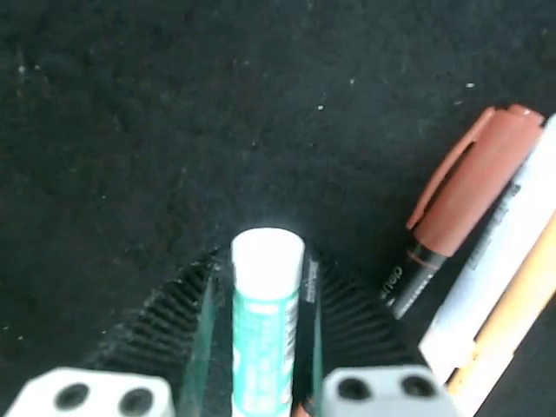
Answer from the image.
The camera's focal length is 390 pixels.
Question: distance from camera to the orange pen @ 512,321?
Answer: 4.8 in

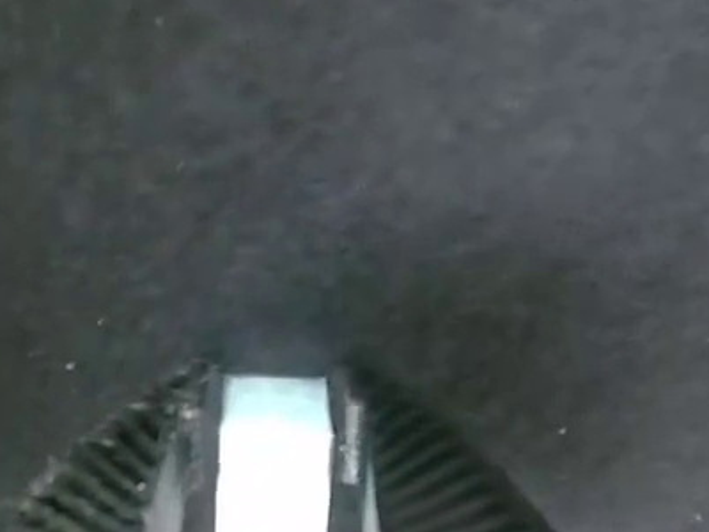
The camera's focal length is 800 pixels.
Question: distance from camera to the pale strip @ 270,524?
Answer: 4.9 in

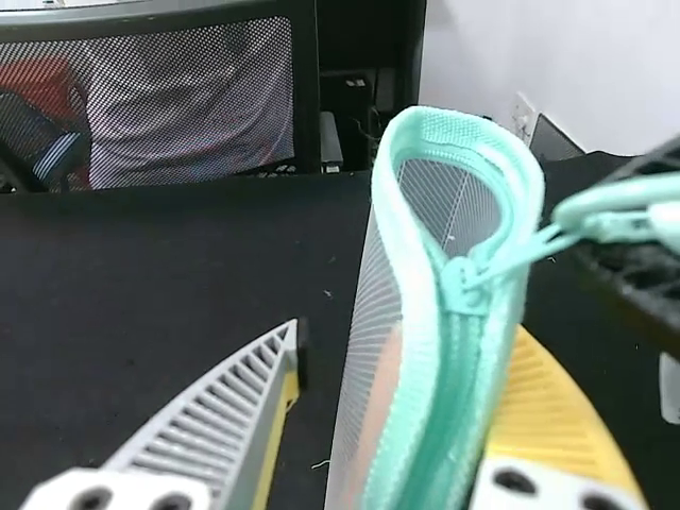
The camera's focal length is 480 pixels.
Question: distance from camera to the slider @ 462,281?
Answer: 3.6 in

